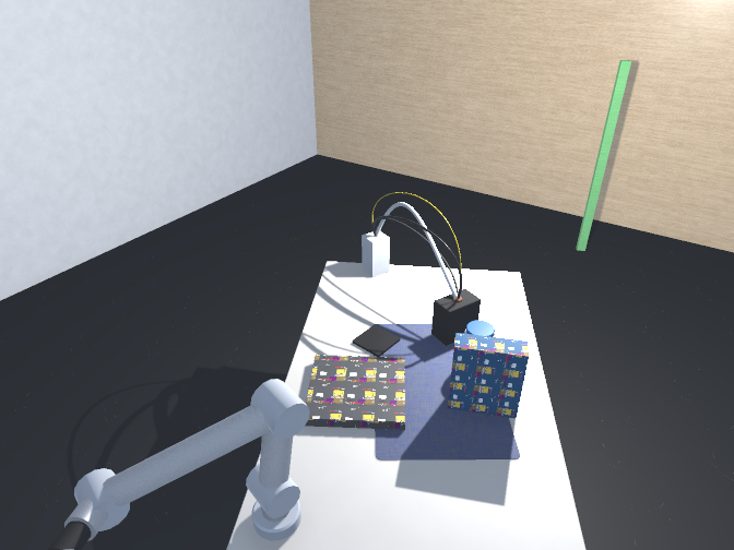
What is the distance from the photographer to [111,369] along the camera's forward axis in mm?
2448

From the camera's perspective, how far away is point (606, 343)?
260.8cm

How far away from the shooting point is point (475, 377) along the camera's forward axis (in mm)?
1311

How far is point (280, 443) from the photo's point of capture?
3.230 feet

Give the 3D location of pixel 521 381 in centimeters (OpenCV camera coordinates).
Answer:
(36.8, 25.5, 129.0)

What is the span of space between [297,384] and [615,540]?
117.9 cm

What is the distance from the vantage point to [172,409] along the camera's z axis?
223.9 cm

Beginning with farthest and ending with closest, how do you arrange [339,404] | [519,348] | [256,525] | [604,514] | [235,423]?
1. [604,514]
2. [339,404]
3. [519,348]
4. [256,525]
5. [235,423]

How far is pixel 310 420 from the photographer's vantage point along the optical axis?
1.323 m

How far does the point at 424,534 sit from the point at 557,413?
4.306 ft

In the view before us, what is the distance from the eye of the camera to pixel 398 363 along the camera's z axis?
1488mm

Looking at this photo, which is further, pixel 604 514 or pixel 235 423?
pixel 604 514

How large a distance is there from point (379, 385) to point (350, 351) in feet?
0.632

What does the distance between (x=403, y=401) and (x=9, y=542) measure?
142.0cm

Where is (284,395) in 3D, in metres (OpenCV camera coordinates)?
(-0.147, 0.216, 0.961)

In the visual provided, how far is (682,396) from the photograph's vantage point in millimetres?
2305

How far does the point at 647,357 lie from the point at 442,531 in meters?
1.830

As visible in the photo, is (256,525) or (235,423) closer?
(235,423)

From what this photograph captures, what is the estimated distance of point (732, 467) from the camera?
6.556 ft

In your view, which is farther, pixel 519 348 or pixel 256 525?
pixel 519 348

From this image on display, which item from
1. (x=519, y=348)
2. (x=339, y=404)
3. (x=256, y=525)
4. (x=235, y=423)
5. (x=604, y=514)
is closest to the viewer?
(x=235, y=423)

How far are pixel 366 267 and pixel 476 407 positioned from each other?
0.731m

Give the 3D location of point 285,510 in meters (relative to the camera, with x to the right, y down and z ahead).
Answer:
(-0.160, 0.463, 1.057)
